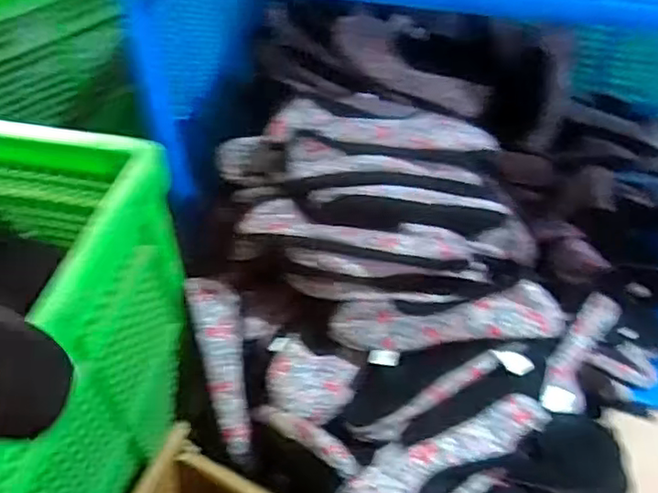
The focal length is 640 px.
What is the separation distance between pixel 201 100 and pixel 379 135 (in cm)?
31.4

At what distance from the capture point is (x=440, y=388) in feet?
2.37

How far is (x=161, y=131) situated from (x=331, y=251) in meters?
0.31

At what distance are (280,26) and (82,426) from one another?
698 millimetres

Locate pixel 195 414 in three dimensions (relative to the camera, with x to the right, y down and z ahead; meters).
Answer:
(-0.180, 0.227, 0.856)

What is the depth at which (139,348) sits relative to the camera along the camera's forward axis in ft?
2.36

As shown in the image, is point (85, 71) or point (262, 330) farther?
point (85, 71)

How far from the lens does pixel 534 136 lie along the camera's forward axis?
115.1 centimetres

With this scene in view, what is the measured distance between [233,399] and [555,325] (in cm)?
39.3

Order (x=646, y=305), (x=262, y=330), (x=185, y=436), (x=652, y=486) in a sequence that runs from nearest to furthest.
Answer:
(x=185, y=436) → (x=262, y=330) → (x=652, y=486) → (x=646, y=305)

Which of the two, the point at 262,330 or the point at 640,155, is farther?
the point at 640,155

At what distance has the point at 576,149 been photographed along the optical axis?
1149 mm

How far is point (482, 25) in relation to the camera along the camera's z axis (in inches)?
47.10

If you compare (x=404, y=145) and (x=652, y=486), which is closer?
(x=404, y=145)

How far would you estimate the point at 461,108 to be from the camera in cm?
104.5

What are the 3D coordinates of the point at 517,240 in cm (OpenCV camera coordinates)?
(27.7, -0.9, 93.1)

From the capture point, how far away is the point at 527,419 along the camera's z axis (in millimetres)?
654

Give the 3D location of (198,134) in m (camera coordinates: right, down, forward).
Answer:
(-0.190, -0.162, 0.932)

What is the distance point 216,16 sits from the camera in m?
0.90

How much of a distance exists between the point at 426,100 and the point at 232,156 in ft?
1.25

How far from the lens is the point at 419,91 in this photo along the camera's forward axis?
3.403ft

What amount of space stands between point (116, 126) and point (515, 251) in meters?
0.74

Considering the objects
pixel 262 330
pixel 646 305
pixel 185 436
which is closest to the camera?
pixel 185 436
